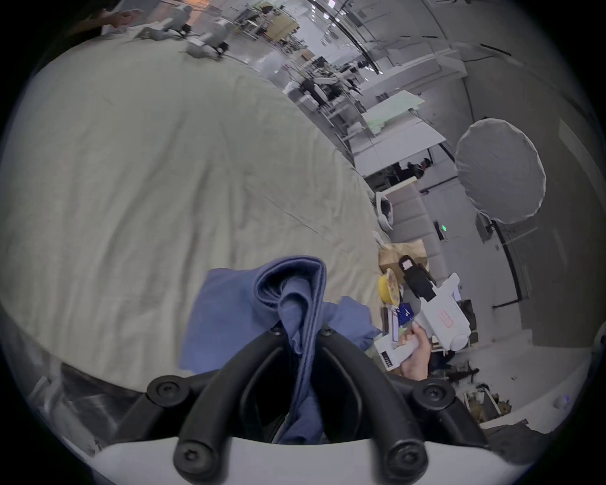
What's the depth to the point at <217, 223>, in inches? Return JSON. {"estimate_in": 10.4}
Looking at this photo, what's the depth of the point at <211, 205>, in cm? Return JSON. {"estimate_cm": 26.3}
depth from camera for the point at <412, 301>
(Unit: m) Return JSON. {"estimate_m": 0.932}
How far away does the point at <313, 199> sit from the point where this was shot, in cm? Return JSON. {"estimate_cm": 53.7}
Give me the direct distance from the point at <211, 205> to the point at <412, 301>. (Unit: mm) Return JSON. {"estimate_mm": 1134}
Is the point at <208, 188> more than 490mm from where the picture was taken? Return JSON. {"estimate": false}
